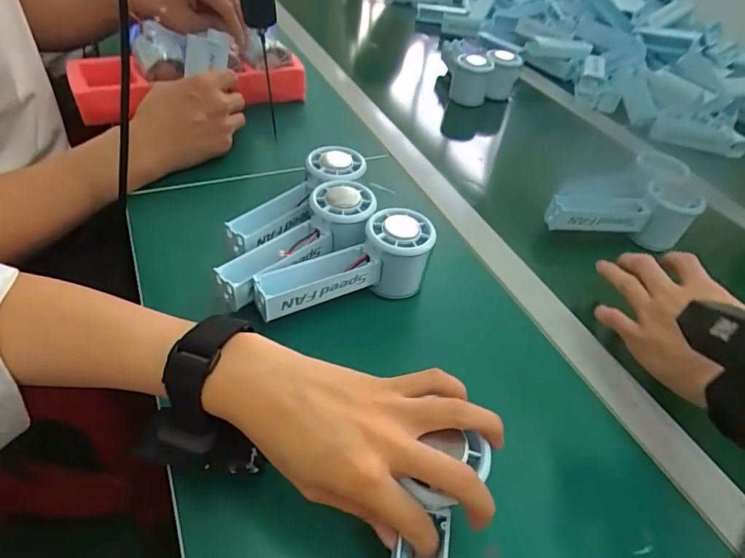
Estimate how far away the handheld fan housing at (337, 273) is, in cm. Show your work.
Opposite edges: (255, 277), (434, 246)
Physical span ~ 14.7 cm
Span in pixels = sqrt((434 - 255)**2 + (277 - 246)**2) = 182 px
Focal length ~ 470 px
Distance from the camera = focal length * physical span / span in pixels = 470 * 14.7 / 182 = 38.0 cm
